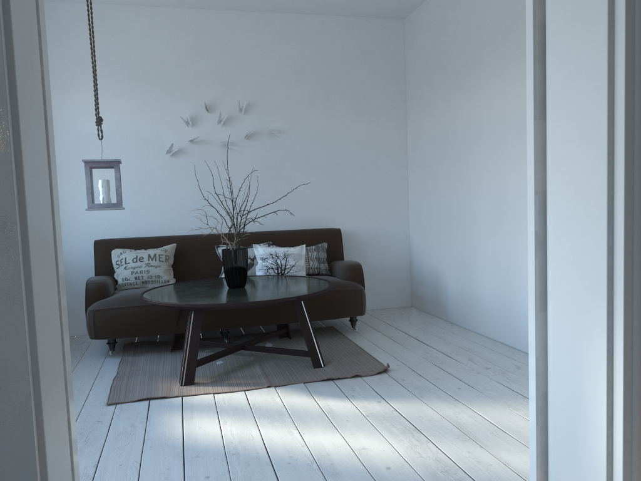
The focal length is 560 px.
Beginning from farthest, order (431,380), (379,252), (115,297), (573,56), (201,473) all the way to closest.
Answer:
(379,252)
(115,297)
(431,380)
(201,473)
(573,56)

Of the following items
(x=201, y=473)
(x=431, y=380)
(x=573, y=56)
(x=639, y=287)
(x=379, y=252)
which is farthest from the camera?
(x=379, y=252)

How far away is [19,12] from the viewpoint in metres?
1.06

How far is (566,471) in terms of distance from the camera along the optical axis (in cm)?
156

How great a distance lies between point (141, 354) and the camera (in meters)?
4.06

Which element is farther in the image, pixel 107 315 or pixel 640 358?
pixel 107 315

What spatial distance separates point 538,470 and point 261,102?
4132 millimetres

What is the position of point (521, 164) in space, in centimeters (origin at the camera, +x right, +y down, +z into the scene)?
(134, -57, 369)

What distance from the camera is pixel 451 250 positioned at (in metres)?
4.71

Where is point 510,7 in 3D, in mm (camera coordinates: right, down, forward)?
(1269, -1622, 3708)

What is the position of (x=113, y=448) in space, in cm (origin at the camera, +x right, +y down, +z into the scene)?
(-92, 88, 247)

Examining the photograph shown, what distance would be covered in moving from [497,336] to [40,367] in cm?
357

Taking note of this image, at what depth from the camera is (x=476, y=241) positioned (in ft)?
14.1

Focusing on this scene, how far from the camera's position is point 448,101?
461 centimetres

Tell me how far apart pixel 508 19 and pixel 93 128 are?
3.39 meters

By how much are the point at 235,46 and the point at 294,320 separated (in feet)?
8.31

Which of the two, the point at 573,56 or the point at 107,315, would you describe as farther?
the point at 107,315

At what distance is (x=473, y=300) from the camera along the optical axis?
4.40 meters

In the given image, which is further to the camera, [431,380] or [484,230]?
[484,230]

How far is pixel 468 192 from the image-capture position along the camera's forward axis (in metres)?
4.37

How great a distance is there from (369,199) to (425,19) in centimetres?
168

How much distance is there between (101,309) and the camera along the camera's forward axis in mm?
3962

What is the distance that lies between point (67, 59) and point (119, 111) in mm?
566
